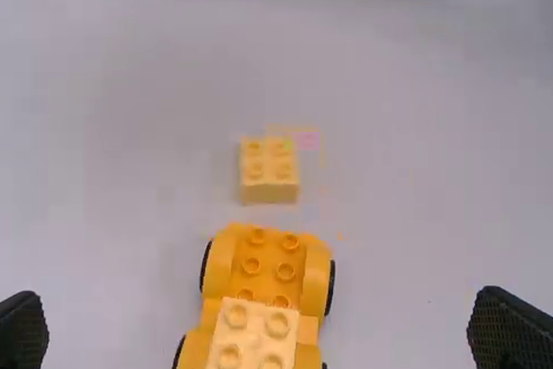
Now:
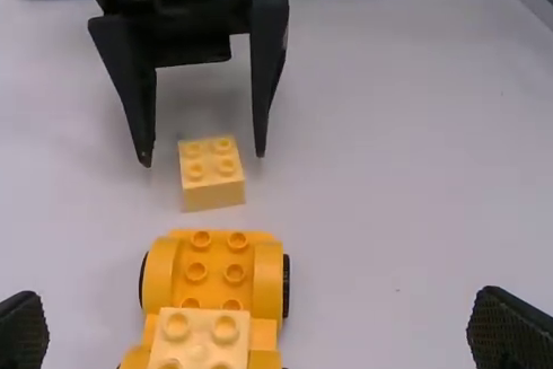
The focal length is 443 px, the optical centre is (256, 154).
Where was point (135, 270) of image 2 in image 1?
[199, 255]
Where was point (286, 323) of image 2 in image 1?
[326, 321]
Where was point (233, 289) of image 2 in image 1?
[283, 285]
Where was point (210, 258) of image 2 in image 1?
[264, 255]
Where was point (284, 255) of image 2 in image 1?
[331, 261]
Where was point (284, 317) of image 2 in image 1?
[326, 315]
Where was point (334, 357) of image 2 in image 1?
[366, 357]
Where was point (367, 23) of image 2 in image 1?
[430, 32]
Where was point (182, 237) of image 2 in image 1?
[241, 232]
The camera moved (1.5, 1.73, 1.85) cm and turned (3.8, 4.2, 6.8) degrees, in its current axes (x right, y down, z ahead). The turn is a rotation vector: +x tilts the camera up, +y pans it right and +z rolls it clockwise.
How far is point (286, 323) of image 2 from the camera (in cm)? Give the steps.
Same point in image 1: (326, 321)
Lens distortion: small
With the camera's turn undone = (326, 321) rotated by (-3.8, -4.2, -6.8) degrees = (316, 346)
Disparity in x = 316 - 286 = 30 px
Pixels from centre = 316 - 256 = 60 px
Depth = (focal length · move right - pixels from centre · move ahead) / disparity = (443 · 1.5 - 60 · 1.85) / 30 = (664.5 - 111) / 30 = 553.5 / 30 = 18.4 cm
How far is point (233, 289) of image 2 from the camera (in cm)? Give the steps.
Same point in image 1: (283, 285)
Lens distortion: small
With the camera's turn undone = (283, 285) rotated by (-3.8, -4.2, -6.8) degrees = (268, 315)
Disparity in x = 268 - 233 = 35 px
Pixels from centre = 268 - 256 = 12 px
Depth = (focal length · move right - pixels from centre · move ahead) / disparity = (443 · 1.5 - 12 · 1.85) / 35 = (664.5 - 22.2) / 35 = 642.3 / 35 = 18.4 cm
